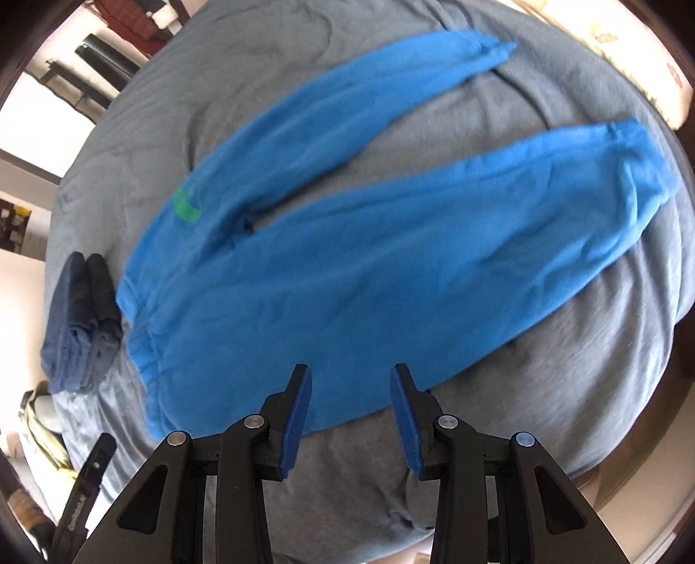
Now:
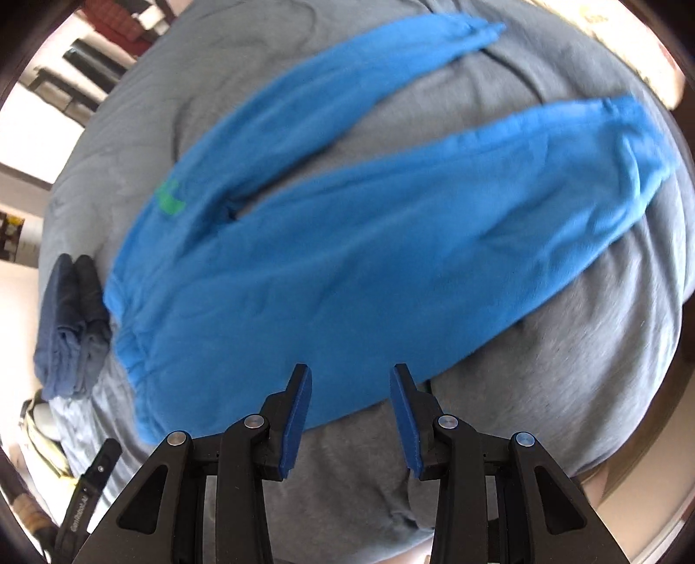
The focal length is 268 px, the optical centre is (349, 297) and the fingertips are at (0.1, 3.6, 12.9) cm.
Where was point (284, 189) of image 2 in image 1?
[301, 205]
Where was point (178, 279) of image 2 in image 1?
[195, 285]
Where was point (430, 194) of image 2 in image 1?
[437, 218]
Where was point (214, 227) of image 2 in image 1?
[231, 239]
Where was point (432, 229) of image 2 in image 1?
[438, 252]
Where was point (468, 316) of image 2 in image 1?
[468, 332]
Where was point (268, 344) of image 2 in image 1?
[281, 352]
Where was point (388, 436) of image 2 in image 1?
[390, 438]
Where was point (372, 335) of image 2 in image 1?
[379, 347]
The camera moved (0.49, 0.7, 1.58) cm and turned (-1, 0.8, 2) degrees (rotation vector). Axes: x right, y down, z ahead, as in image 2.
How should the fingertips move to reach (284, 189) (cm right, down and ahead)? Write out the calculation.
Same point in image 1: (301, 205)
Lens distortion: too large to triangulate
Depth ≈ 19.6 cm
Right of the camera ≈ -5.2 cm
Down from the camera ≈ -8.6 cm
From the fingertips = (right, down, depth) - fingertips = (-5.2, -8.6, 19.6) - (0.1, 3.6, 12.9) = (-5.3, -12.2, 6.7) cm
Between the fingers? no
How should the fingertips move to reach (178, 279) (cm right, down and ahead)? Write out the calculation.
Same point in image 1: (195, 285)
Lens distortion: too large to triangulate
Depth ≈ 20.9 cm
Right of the camera ≈ -15.8 cm
Down from the camera ≈ -1.7 cm
From the fingertips = (right, down, depth) - fingertips = (-15.8, -1.7, 20.9) - (0.1, 3.6, 12.9) = (-15.9, -5.3, 8.0) cm
Between the fingers? no
